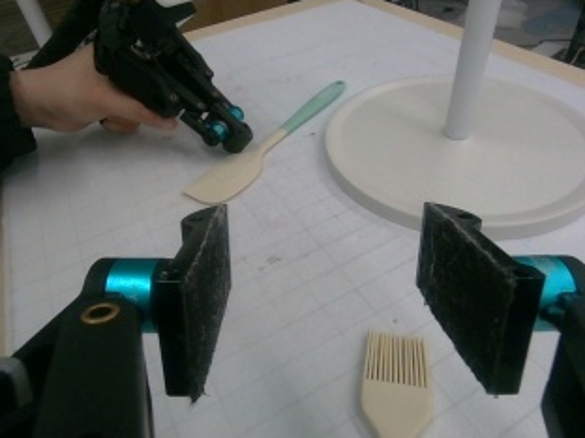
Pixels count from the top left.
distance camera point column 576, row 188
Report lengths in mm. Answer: 269 millimeters
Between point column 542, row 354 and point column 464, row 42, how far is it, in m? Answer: 0.20 meters
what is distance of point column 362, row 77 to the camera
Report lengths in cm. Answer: 43 centimeters
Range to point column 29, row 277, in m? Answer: 0.27 meters
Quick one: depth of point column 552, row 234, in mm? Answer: 257 millimeters
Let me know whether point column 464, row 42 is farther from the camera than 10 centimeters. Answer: yes
